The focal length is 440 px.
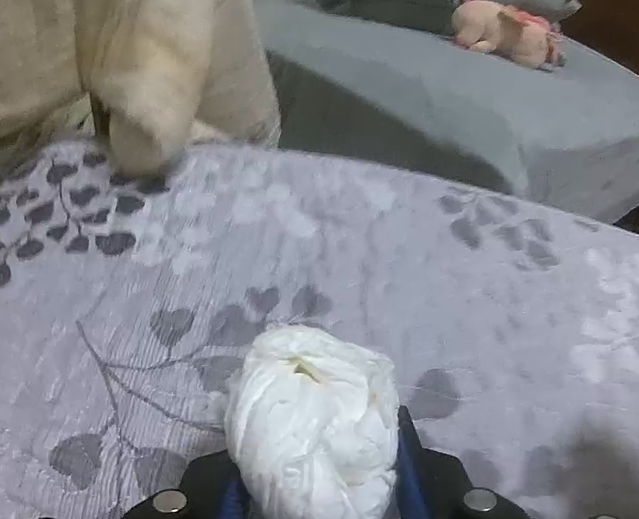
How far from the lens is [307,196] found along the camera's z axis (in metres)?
0.275

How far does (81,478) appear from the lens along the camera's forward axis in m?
0.130

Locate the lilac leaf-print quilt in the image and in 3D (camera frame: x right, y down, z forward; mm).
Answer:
[40,391], at (-121, 54, 154)

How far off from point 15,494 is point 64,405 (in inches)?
1.77

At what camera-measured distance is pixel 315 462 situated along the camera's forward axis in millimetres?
83

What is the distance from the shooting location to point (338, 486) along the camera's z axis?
82mm

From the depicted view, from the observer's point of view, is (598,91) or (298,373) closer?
(298,373)

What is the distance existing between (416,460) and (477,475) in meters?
0.088

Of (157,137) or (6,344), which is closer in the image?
(6,344)

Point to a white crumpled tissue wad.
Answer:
[310, 405]

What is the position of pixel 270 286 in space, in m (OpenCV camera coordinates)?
(-0.024, 0.013, 0.215)

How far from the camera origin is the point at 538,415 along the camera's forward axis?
174 millimetres

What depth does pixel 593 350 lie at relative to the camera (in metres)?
0.206

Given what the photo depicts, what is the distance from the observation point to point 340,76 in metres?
0.687

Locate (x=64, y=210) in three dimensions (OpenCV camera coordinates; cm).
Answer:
(-16.3, -3.5, 24.5)

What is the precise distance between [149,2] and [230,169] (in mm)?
133

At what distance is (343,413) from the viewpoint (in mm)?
92

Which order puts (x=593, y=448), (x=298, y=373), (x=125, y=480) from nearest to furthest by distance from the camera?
(x=298, y=373), (x=125, y=480), (x=593, y=448)

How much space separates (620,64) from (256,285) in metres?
2.449
